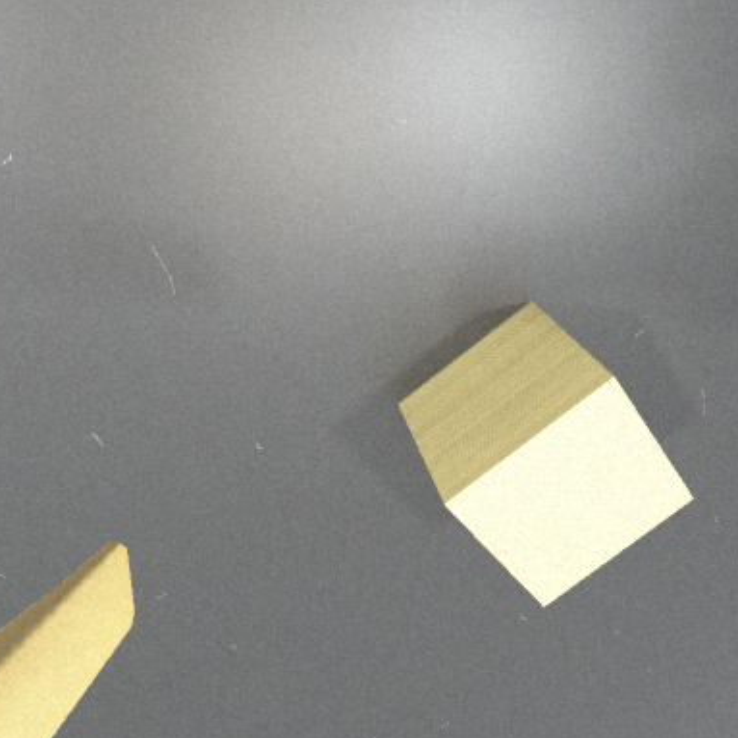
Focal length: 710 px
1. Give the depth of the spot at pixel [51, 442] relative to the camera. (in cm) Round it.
23 cm
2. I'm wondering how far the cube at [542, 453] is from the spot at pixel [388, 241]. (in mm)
82 mm
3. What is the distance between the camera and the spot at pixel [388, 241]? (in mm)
226 mm
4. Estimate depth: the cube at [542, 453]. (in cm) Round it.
20 cm
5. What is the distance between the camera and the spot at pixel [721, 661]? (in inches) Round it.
14 in
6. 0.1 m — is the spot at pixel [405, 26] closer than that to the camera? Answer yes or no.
No
